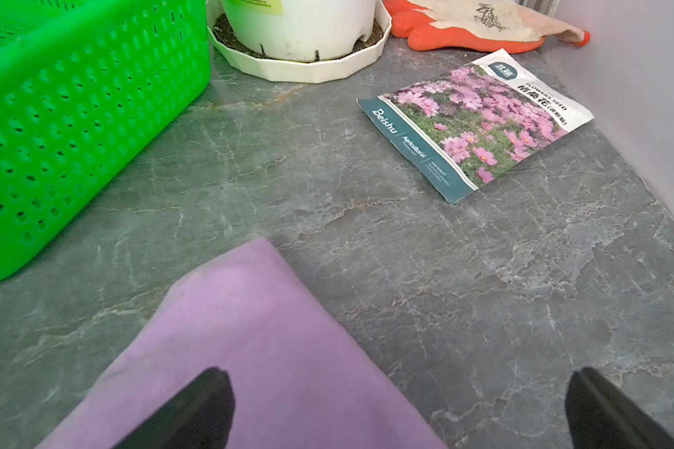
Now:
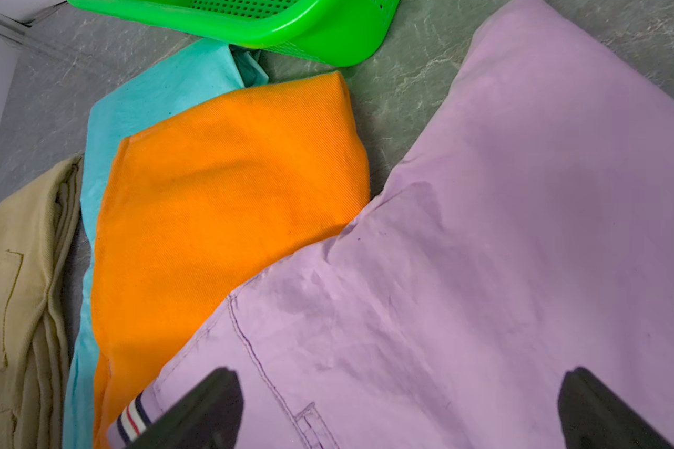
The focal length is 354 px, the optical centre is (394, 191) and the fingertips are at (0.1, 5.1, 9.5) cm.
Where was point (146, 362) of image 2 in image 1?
out of view
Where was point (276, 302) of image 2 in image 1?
out of view
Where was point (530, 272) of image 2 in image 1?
out of view
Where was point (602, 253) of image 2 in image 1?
out of view
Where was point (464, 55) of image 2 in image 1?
[162, 307]
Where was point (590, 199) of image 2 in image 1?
out of view
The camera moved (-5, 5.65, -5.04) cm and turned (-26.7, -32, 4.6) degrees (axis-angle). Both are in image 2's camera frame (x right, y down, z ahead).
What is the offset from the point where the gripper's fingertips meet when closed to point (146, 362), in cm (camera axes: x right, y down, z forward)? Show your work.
Same point in image 1: out of view, so can't triangulate
Depth by eye: about 26.2 cm
Right of the camera: about -18.4 cm
Down from the camera: about 11.8 cm
Offset = (right, down, depth) - fingertips = (-18.4, 11.8, 26.2) - (0.1, 5.1, 9.5) = (-18.5, 6.7, 16.7) cm
Between the fingers? no
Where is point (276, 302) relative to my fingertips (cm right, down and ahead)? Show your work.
Same point in image 1: out of view, so can't triangulate
Depth by eye: about 21.5 cm
Right of the camera: about -7.2 cm
Down from the camera: about 6.3 cm
Offset = (right, down, depth) - fingertips = (-7.2, 6.3, 21.5) - (0.1, 5.1, 9.5) = (-7.3, 1.2, 12.0) cm
Between the fingers? no
